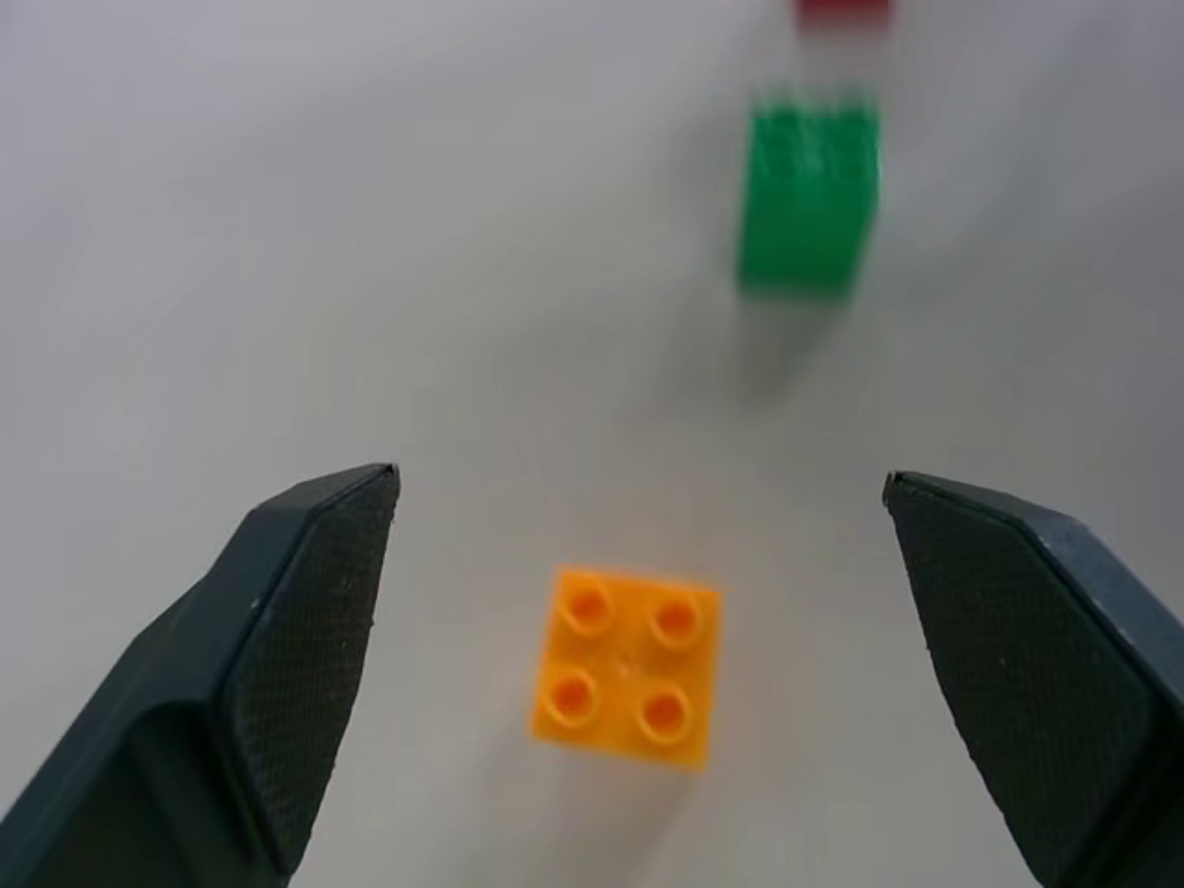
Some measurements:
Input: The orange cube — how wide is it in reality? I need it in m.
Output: 0.033
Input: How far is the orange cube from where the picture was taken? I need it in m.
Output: 0.136
